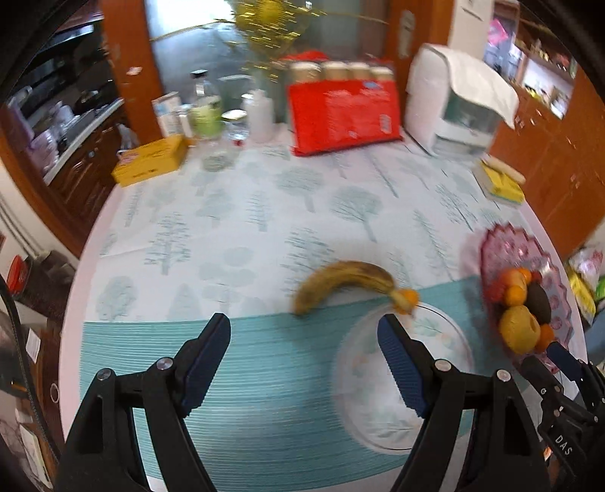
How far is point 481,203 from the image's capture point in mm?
408

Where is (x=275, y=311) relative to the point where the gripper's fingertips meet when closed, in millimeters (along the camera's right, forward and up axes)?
(-31, 152, -33)

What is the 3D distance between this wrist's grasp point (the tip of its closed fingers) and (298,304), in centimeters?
12.9

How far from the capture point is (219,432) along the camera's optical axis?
19.7 centimetres

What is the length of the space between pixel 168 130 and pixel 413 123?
645mm

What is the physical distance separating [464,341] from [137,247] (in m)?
0.54

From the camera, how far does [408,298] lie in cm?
25.8

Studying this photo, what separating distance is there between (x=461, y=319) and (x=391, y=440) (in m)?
0.19

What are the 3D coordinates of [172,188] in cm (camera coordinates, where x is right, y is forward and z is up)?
(-26.6, 41.4, 14.1)

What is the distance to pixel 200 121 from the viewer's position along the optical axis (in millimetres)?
427

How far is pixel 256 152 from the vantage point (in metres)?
0.47

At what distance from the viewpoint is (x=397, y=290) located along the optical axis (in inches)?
10.47

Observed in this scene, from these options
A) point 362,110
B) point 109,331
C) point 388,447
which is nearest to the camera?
point 388,447

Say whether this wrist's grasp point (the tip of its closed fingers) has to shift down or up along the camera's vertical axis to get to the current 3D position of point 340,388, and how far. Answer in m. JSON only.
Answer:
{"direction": "down", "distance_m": 0.115}

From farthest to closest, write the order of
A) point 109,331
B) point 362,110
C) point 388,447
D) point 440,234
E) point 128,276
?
1. point 362,110
2. point 440,234
3. point 128,276
4. point 109,331
5. point 388,447

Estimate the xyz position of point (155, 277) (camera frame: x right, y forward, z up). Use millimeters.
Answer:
(-221, 302, -32)

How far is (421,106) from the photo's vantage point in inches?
16.90

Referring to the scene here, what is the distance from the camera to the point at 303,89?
35.3cm

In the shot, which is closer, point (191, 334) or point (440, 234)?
point (191, 334)

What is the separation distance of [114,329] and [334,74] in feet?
1.97

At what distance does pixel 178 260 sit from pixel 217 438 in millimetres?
255

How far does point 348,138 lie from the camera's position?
0.44 metres

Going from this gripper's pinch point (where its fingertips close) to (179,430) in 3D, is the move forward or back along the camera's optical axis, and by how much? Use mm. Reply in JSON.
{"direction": "back", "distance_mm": 87}

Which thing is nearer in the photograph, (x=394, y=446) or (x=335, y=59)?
(x=394, y=446)

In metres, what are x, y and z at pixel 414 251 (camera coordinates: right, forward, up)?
(0.178, 0.333, 0.008)

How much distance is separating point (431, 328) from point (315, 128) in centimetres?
40.4

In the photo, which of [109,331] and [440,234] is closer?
[109,331]
